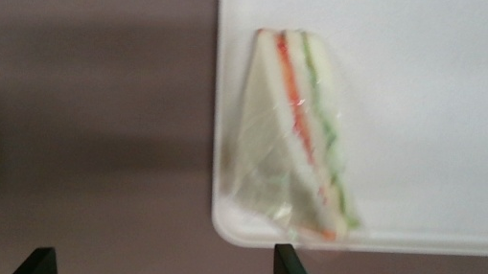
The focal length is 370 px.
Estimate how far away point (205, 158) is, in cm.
32.6
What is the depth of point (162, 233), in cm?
35.6
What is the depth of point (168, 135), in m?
0.32
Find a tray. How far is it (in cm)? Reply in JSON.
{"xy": [410, 2], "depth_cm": 27.4}
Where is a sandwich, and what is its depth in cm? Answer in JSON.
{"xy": [290, 164], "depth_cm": 29.5}
